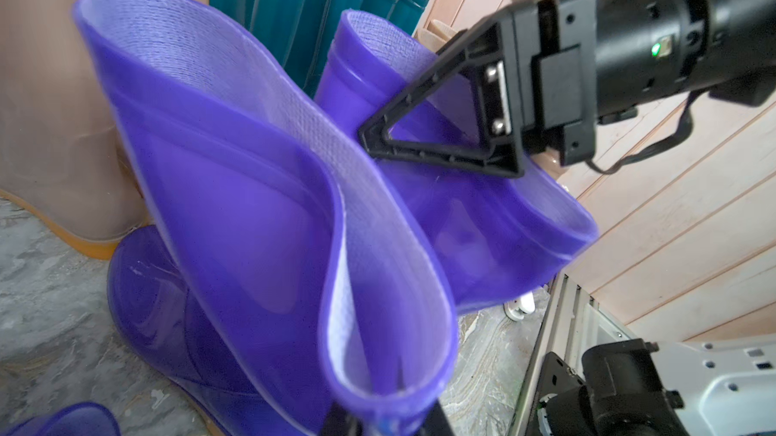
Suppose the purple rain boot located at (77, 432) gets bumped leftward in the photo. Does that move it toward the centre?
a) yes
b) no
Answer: b)
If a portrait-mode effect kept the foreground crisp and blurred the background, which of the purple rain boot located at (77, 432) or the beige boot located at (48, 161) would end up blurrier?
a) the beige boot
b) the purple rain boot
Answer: a)
